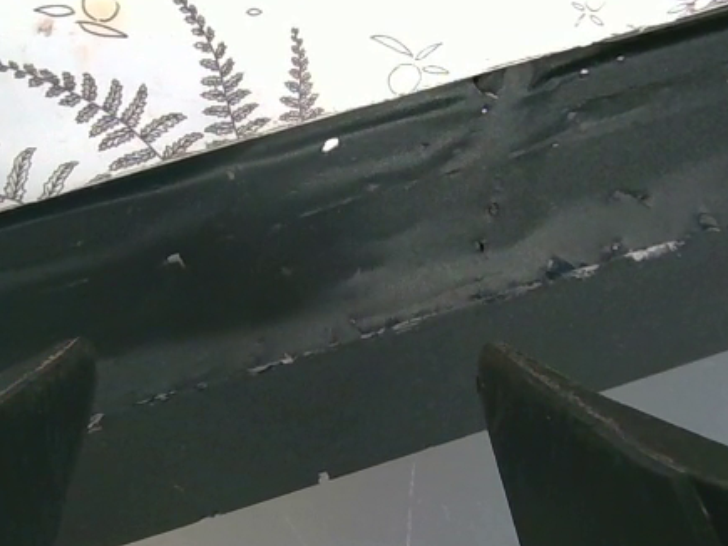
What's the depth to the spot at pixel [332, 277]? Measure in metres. Seen from the camera, the spot at pixel [332, 277] lies at a depth of 0.189 m.
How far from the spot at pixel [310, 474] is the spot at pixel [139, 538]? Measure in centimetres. The direct distance between the spot at pixel [139, 538] and the spot at pixel [310, 474] works out to 6.2 cm.
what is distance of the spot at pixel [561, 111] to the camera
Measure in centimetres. The distance between the lens and the spot at pixel [561, 111] is 18.7 cm.
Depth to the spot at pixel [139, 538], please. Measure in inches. From the lens, the spot at pixel [139, 538] is about 8.4 in away.
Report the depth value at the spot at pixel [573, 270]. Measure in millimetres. From where the picture was taken, the spot at pixel [573, 270] is about 213 mm away.
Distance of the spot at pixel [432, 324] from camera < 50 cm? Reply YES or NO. YES
